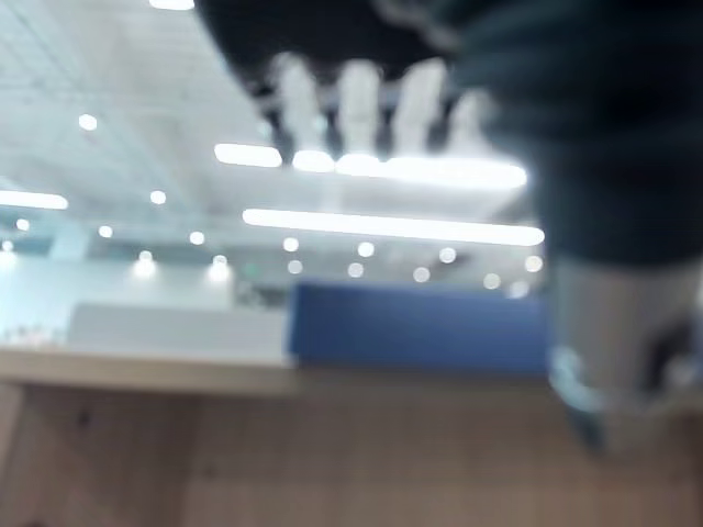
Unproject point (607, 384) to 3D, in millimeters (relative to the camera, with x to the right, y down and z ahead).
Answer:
(69, 28, 95)

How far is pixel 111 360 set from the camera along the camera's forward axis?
0.574 ft

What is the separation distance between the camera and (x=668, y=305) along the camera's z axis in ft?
0.264

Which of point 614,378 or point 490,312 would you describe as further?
point 490,312

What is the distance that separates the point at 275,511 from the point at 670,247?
42.3 cm

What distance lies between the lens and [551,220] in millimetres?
73

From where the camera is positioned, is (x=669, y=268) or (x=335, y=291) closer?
(x=669, y=268)

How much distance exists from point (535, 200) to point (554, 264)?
0.022 metres

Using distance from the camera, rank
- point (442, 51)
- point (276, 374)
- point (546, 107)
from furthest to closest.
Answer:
point (276, 374) > point (442, 51) > point (546, 107)

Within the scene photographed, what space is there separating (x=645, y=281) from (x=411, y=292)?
4.36 inches

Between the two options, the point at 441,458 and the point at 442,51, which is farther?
the point at 441,458

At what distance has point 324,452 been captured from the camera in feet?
1.265

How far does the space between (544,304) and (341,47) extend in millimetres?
161

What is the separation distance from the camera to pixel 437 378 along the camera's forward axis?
17.5 centimetres

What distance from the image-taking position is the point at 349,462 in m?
0.384

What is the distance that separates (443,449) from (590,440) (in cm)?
30.3

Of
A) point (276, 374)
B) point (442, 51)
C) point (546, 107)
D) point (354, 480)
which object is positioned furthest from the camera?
point (354, 480)

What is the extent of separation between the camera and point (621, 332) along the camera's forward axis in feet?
0.284

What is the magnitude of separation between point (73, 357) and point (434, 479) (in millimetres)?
356

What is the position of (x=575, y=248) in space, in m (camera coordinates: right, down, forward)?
(0.048, -0.008, 0.077)

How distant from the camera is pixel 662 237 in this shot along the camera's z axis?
6.3 centimetres

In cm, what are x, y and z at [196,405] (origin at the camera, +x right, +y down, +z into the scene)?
(-17.9, 13.5, 38.0)

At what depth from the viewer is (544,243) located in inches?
3.54
